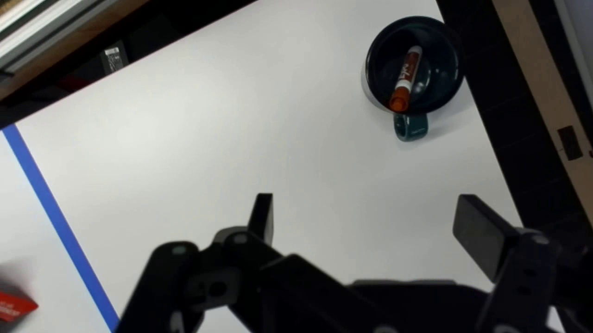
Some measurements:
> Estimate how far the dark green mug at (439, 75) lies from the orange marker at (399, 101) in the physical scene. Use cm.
9 cm.
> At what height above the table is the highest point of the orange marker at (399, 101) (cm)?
11 cm.
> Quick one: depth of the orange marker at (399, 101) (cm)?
35 cm.
